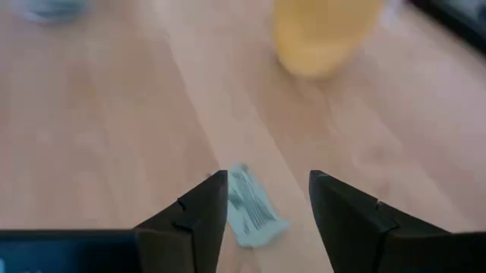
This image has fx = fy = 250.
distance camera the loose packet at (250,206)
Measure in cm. ~15.5 cm
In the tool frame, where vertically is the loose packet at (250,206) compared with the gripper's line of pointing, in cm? down: 4.0 cm
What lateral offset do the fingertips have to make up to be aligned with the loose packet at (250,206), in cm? left: 0.7 cm
